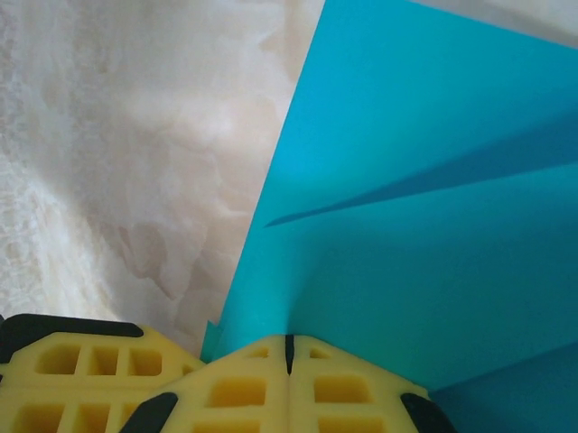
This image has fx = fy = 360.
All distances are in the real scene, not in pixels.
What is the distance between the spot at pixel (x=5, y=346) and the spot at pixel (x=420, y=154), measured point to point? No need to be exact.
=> 118 millimeters
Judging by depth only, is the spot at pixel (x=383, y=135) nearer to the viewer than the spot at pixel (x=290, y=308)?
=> yes
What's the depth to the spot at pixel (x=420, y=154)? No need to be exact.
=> 65 millimeters
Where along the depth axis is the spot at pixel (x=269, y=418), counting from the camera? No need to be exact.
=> 57 millimeters
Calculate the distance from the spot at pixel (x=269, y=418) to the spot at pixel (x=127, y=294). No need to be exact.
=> 127 millimeters
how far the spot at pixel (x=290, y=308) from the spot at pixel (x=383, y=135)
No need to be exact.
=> 49 millimeters
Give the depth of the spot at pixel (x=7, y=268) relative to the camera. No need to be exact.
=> 336 millimeters
